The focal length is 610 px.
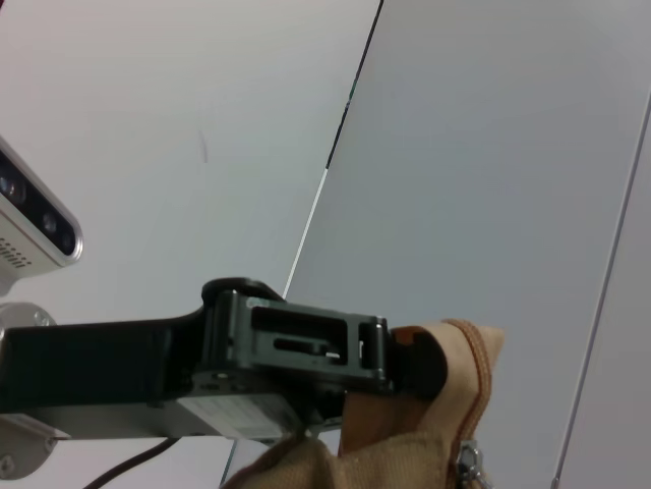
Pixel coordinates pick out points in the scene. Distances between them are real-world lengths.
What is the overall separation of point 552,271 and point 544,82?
20.7 centimetres

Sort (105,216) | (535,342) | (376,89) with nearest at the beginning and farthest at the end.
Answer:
(535,342) < (105,216) < (376,89)

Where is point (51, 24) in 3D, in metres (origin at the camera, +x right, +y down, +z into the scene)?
(-0.288, -0.227, 0.639)

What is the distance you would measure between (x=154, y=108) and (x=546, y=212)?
0.441 meters

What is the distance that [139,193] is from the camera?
707mm

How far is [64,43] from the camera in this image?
648 mm

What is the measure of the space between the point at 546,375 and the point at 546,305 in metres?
0.064

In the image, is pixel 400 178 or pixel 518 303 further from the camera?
pixel 400 178

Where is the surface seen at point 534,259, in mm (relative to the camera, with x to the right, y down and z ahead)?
(193, 13, 590)

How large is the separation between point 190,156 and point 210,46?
0.430 ft

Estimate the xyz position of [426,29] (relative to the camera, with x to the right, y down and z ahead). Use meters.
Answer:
(0.121, -0.277, 0.794)

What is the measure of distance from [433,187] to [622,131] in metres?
0.204

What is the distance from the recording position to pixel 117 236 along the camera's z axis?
2.298 ft

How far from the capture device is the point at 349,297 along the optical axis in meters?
0.749

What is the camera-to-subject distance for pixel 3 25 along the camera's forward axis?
616mm

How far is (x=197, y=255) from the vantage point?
2.474 ft

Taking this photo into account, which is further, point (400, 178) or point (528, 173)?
point (400, 178)

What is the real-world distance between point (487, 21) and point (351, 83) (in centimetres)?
20.2

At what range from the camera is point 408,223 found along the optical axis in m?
0.714

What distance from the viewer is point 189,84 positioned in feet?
2.375

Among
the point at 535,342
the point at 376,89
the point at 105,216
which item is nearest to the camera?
the point at 535,342

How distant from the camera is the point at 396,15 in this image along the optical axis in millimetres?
845

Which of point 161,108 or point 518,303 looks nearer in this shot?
point 518,303
